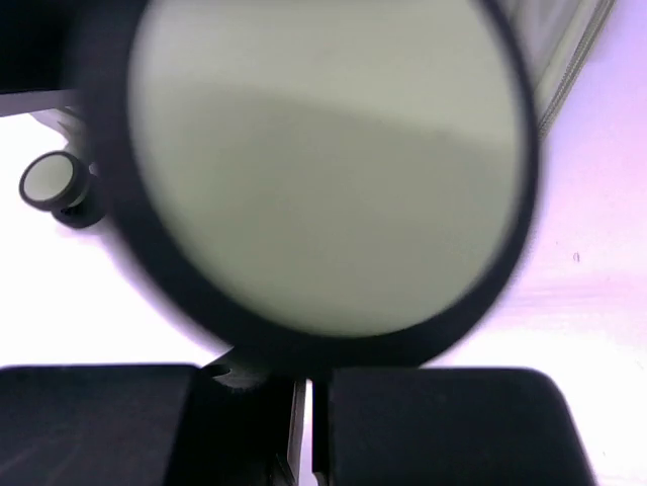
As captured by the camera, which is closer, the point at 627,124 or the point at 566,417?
the point at 566,417

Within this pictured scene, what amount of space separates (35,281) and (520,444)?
41.3 centimetres

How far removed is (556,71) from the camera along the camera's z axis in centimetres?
28.1

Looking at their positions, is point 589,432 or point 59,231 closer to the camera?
point 589,432

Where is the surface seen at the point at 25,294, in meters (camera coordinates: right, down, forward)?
(-0.252, 0.048, 0.349)

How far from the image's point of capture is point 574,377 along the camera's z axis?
201 millimetres

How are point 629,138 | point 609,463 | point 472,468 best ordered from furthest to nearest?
1. point 629,138
2. point 609,463
3. point 472,468

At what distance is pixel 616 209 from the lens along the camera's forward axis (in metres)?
0.24

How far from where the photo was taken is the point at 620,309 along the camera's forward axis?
0.21 m

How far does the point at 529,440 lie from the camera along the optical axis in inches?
1.24

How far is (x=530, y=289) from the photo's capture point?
0.23m

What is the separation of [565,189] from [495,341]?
0.362 ft

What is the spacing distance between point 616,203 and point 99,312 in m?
0.36

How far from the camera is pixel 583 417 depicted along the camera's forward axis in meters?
0.19

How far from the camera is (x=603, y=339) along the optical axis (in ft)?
0.68

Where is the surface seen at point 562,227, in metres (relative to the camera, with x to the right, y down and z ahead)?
(0.146, -0.007, 0.243)

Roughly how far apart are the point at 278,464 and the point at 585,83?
0.33m
